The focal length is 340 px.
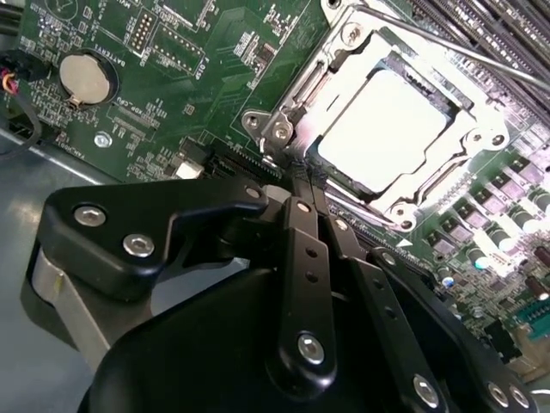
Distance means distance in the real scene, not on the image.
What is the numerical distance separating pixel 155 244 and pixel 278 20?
3.94 inches

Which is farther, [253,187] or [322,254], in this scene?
[253,187]

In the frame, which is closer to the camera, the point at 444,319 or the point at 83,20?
the point at 444,319

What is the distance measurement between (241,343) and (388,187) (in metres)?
0.114

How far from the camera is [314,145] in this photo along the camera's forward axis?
0.148 meters

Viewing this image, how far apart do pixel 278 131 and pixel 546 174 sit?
0.129 m

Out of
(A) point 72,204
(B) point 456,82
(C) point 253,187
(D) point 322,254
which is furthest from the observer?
(B) point 456,82

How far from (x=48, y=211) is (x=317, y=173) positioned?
0.358ft

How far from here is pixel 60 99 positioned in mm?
147

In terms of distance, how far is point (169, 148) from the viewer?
157 millimetres

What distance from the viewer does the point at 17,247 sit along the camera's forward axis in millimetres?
183

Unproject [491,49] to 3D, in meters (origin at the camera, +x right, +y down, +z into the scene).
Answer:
(0.084, -0.060, 0.130)

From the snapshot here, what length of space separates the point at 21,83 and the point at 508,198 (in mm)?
226

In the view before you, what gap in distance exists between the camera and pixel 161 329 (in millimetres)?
62

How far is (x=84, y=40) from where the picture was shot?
0.135m

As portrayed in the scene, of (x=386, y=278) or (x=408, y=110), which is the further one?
(x=408, y=110)

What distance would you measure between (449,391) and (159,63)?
0.148 meters

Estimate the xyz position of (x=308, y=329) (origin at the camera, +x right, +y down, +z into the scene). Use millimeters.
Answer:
(7, 24, 67)

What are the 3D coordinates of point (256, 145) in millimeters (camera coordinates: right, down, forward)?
(-8, -27, 155)

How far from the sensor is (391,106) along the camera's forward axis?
136 millimetres

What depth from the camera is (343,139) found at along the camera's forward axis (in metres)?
0.145

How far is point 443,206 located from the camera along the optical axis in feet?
0.554

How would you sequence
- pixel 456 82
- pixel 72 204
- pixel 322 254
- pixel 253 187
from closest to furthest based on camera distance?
pixel 72 204
pixel 322 254
pixel 253 187
pixel 456 82
